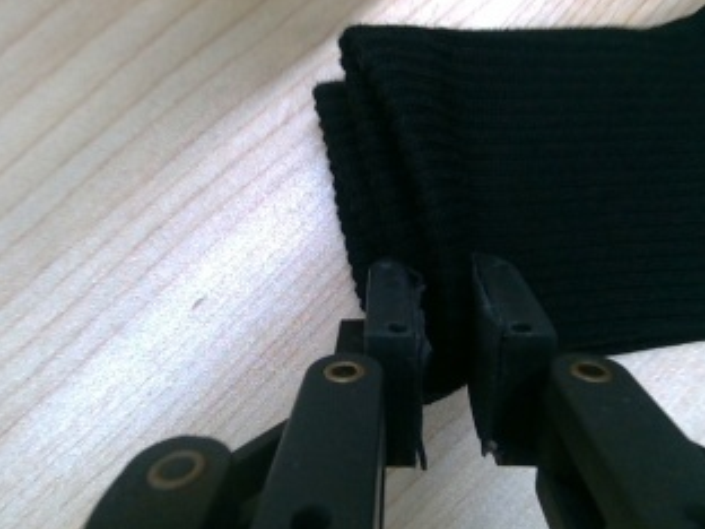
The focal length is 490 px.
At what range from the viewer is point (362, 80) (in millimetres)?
96

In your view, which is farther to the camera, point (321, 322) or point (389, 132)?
point (321, 322)

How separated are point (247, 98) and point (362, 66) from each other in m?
0.036

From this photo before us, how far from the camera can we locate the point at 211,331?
0.115m

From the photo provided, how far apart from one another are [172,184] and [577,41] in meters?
0.096

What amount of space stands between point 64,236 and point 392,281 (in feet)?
0.259

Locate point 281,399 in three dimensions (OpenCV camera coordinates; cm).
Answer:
(-1.6, 3.1, 11.4)

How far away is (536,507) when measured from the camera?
0.371ft

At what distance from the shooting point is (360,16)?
0.121 meters

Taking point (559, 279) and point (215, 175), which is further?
point (215, 175)

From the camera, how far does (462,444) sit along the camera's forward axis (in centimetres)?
11.4

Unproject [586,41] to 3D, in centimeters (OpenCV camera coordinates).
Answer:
(5.1, -4.8, 10.2)

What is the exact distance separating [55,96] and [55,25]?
1.7 cm

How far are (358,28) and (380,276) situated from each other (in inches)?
1.97

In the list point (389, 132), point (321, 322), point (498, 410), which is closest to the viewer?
point (498, 410)

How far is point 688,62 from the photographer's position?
104 millimetres

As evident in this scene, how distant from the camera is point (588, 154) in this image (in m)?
0.098

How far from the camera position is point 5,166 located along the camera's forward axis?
4.61 inches

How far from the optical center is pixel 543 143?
0.098 meters

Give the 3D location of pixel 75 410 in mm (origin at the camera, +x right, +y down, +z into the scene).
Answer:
(-62, 33, 114)

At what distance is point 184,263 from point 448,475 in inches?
3.12

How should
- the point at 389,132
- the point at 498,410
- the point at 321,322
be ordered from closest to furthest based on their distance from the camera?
the point at 498,410
the point at 389,132
the point at 321,322

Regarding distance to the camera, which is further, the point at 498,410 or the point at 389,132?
the point at 389,132
